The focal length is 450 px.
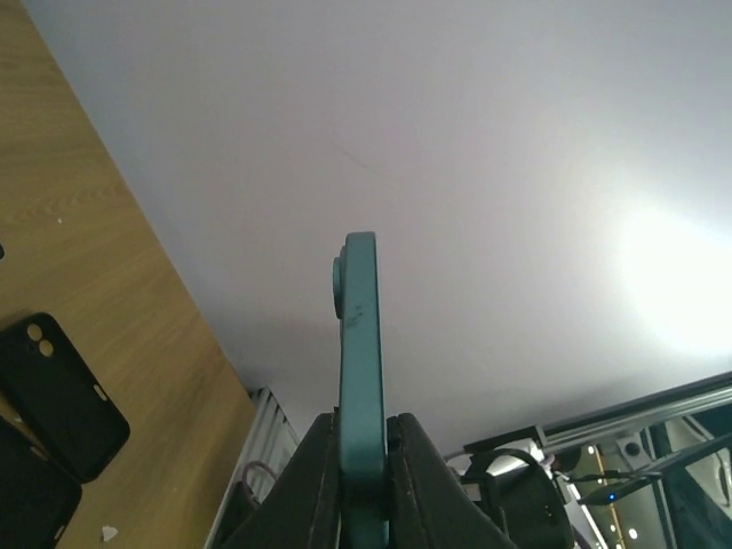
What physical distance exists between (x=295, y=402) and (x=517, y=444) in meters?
0.439

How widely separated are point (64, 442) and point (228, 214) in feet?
1.290

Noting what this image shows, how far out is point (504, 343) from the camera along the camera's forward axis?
774 millimetres

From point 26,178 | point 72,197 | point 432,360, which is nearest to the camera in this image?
point 26,178

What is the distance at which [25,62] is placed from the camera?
0.521 metres

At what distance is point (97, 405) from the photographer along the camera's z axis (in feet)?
1.436

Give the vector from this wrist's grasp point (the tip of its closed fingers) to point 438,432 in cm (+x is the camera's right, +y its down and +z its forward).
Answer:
(14.0, 25.7, 75.3)

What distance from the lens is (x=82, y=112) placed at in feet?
1.934

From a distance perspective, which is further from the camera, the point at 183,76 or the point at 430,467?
the point at 183,76

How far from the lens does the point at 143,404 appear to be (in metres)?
0.507

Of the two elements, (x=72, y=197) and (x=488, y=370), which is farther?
(x=488, y=370)

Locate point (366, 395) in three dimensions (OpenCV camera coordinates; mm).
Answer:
(0, 21, 81)

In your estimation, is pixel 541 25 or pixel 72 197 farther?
pixel 541 25

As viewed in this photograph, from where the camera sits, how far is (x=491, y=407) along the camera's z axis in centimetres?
82.2

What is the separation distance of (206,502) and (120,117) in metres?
0.542

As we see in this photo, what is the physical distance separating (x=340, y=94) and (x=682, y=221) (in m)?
0.556

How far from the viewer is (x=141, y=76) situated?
626 mm

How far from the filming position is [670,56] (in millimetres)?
607

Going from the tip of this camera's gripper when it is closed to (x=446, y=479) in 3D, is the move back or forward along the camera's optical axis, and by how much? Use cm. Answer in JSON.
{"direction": "back", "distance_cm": 3.1}

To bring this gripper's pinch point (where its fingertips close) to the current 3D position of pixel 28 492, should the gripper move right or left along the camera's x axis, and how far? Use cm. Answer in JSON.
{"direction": "left", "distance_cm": 26.3}

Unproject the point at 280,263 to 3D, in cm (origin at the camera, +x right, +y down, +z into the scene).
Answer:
(-13.4, -2.5, 72.0)

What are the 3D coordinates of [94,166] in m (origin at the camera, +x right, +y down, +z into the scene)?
(-0.348, -0.146, 0.573)

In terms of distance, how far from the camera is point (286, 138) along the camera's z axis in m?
0.655

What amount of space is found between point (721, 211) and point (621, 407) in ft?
1.222

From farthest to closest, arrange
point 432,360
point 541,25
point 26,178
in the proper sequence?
point 432,360 → point 541,25 → point 26,178

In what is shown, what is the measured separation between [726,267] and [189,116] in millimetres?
863

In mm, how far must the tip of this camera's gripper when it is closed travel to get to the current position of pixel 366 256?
42
